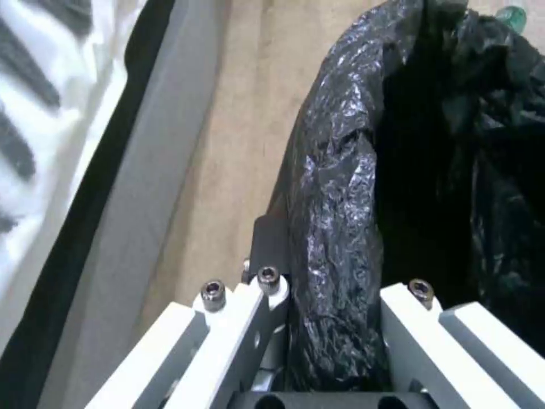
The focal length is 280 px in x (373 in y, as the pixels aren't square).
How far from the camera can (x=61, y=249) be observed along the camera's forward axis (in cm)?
33.0

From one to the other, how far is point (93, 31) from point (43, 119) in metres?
0.11

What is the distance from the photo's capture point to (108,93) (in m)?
0.37

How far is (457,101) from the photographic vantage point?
0.549 feet

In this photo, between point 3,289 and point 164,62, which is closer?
point 3,289

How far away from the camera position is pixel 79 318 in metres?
0.39

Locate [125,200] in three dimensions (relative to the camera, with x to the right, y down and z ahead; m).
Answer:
(-0.251, -0.007, 0.466)

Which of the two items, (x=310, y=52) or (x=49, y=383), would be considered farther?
(x=310, y=52)

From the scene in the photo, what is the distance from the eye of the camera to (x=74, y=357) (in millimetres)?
384

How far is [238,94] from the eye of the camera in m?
0.77

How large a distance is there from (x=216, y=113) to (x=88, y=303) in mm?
469

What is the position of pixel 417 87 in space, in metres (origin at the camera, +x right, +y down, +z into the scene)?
(0.083, -0.052, 0.160)

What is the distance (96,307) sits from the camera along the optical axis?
0.42 meters

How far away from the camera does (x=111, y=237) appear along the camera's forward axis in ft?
1.45

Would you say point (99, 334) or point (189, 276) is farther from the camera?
point (189, 276)

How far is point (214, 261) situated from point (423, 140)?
444mm

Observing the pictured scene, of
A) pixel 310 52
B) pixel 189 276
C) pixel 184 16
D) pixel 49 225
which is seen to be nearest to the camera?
pixel 49 225

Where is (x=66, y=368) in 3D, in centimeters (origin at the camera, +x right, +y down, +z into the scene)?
(-28.2, 16.6, 37.2)

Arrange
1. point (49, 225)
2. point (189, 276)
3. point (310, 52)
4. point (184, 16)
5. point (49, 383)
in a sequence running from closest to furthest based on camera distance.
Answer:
1. point (49, 225)
2. point (49, 383)
3. point (189, 276)
4. point (184, 16)
5. point (310, 52)

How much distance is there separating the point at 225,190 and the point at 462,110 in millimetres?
512

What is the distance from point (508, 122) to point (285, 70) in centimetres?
66.4

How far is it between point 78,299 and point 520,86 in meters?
0.49

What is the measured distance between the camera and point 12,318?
25.0 cm
